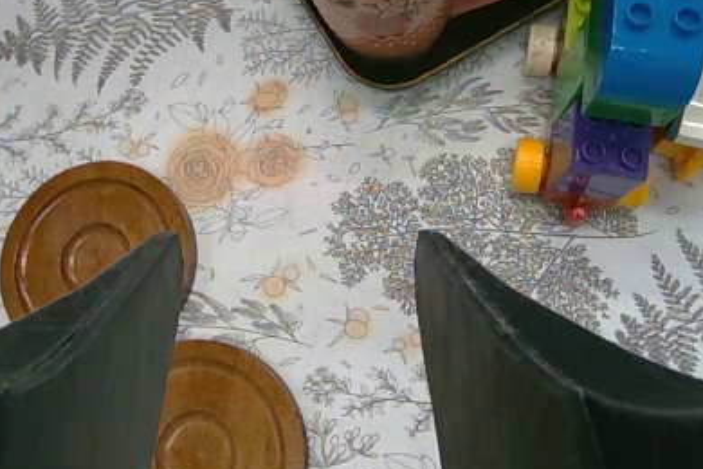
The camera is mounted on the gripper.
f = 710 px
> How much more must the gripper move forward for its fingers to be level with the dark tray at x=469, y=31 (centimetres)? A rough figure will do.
20cm.
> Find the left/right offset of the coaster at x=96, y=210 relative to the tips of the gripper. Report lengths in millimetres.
Left 113mm.
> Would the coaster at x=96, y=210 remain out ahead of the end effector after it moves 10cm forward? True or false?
True.
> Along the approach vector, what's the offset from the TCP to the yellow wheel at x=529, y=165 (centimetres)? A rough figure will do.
13cm.
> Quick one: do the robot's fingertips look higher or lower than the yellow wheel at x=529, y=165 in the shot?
Lower.
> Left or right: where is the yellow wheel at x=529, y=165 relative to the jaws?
Right.
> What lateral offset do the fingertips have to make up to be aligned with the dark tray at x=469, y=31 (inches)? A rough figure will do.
Right 3in.
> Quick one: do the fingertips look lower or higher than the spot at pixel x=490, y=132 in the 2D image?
Lower.
